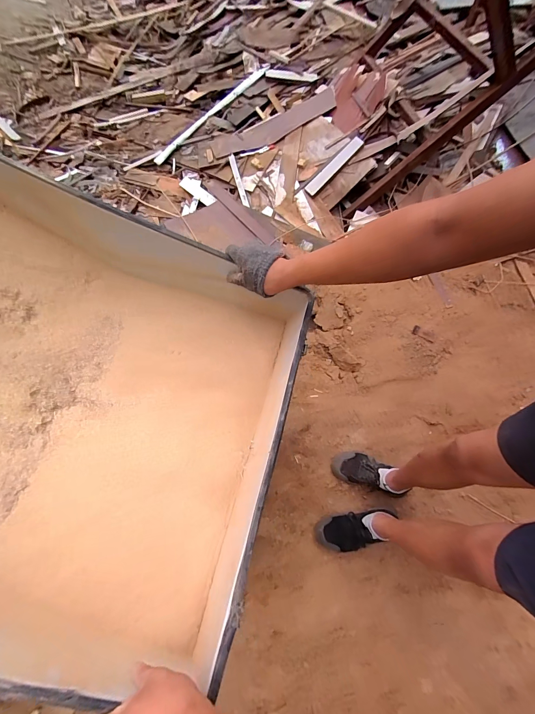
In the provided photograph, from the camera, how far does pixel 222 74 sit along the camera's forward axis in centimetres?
185.0

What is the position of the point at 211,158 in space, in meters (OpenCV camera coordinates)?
(-0.290, -1.030, 1.592)

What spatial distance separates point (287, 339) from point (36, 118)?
2.224 meters

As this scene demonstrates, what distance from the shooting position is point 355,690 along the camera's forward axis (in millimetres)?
814

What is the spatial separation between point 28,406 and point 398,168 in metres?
1.609

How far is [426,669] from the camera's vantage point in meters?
0.839

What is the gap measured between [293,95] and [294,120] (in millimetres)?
349

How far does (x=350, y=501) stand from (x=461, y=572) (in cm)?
42.5

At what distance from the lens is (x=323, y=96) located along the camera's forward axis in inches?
63.17

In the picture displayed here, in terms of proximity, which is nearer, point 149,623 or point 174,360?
point 149,623

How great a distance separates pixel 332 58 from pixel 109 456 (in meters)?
2.635

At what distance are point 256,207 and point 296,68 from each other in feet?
3.783

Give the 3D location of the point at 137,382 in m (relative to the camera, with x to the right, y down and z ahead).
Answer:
(-0.261, 0.051, 0.614)

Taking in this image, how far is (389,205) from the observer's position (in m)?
1.487

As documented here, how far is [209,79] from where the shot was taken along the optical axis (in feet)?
6.044

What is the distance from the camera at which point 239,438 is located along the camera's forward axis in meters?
0.611

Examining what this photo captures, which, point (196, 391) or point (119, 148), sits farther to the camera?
point (119, 148)

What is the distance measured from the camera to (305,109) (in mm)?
1617

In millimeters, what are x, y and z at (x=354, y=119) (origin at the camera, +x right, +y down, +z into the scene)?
(422, -1149, 1483)

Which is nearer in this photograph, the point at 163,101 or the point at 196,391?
the point at 196,391

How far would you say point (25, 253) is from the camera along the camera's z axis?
0.585 meters

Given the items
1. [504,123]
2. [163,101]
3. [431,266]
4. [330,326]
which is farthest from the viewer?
[163,101]

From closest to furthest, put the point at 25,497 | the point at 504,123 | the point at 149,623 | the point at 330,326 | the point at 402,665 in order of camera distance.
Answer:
the point at 149,623 < the point at 25,497 < the point at 402,665 < the point at 330,326 < the point at 504,123
